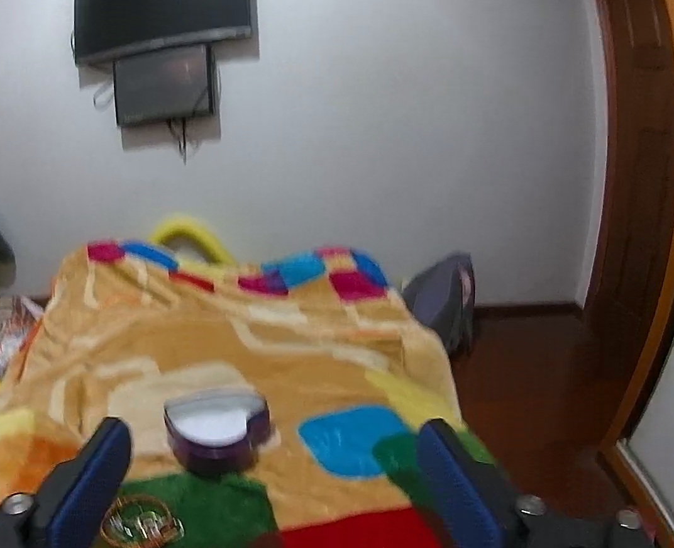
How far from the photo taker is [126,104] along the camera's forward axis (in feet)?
4.06

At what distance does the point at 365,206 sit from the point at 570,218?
1.14 meters

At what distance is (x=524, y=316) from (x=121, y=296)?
1930 millimetres

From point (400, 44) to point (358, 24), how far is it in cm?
18.5

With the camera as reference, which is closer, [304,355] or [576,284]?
[304,355]

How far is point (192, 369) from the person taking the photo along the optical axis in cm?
43.3

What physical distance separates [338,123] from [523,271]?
45.57 inches

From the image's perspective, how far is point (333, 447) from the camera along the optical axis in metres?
0.33

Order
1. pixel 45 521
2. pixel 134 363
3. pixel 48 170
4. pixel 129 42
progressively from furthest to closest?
pixel 48 170
pixel 129 42
pixel 134 363
pixel 45 521

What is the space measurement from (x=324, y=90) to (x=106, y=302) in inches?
45.88

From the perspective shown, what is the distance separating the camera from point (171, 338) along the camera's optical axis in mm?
471

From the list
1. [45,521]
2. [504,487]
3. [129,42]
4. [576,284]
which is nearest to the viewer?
[45,521]

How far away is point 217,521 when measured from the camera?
9.25 inches

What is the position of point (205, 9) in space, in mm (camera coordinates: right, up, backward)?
(-435, 1027, -1170)

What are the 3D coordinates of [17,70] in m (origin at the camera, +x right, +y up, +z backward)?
(-1.337, 0.992, -1.115)

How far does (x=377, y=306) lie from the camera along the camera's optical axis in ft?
2.58

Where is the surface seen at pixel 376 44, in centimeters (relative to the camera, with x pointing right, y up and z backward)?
(19.9, 93.3, -138.3)

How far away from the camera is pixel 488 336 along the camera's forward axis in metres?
1.73

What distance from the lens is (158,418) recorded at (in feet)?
1.17

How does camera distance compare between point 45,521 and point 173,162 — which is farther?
point 173,162

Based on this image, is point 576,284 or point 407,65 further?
point 576,284

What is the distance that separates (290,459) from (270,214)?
52.43 inches

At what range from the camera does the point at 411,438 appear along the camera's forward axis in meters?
0.35
